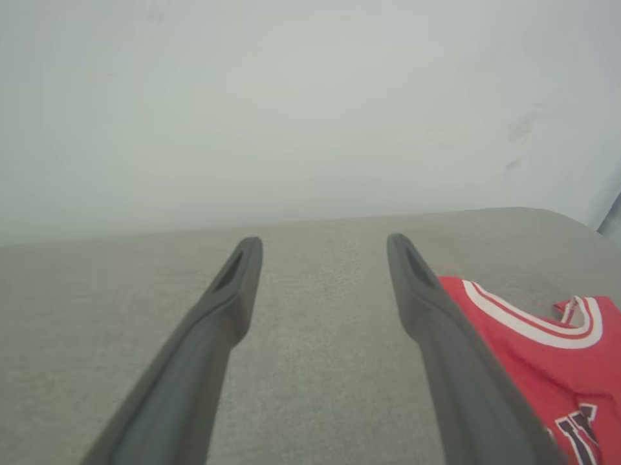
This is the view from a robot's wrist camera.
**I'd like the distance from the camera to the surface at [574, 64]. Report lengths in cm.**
61.1 cm

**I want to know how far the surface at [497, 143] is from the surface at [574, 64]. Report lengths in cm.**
23.3 cm

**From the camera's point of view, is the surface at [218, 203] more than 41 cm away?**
yes

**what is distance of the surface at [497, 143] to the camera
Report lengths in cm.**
67.3 cm

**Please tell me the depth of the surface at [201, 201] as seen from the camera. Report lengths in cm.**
59.1 cm

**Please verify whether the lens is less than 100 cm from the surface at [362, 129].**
yes

